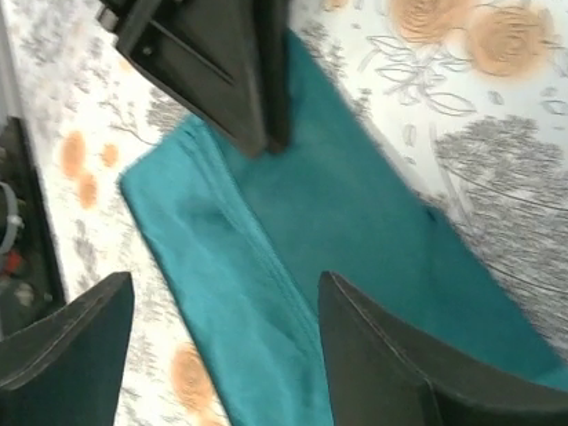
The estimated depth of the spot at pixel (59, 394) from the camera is 83 mm.
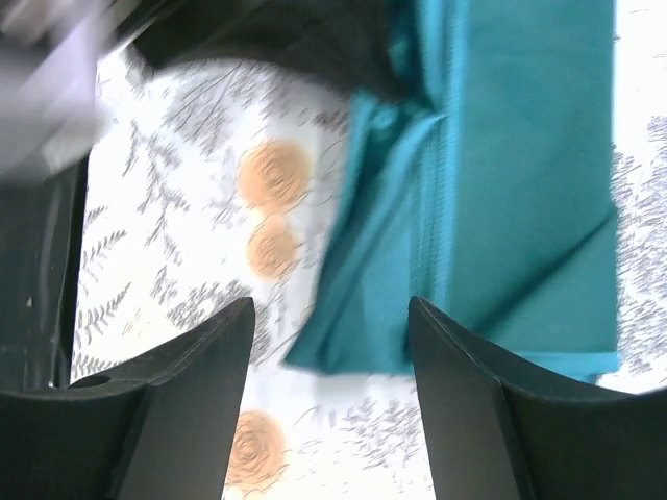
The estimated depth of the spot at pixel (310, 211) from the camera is 220 mm.
